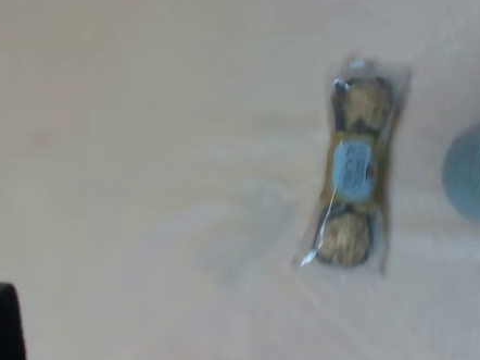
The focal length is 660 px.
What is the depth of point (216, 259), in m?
0.425
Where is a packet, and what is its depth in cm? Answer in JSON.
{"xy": [343, 237], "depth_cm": 40.5}
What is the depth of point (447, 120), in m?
0.426
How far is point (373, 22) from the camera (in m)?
0.431
